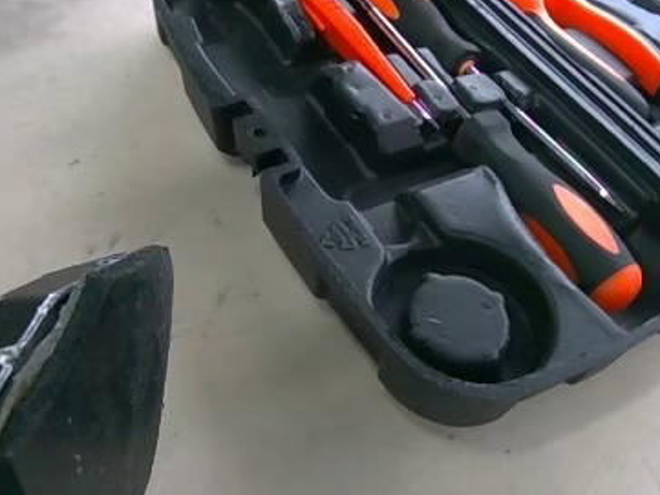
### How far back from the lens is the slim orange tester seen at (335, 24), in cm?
30.6 centimeters

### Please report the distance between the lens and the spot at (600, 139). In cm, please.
28.6 centimeters

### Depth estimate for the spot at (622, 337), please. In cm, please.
22.2 centimeters

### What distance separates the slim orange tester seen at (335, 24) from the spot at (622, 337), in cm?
17.3 centimeters

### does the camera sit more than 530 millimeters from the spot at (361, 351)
no

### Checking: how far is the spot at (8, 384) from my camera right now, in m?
0.064 meters

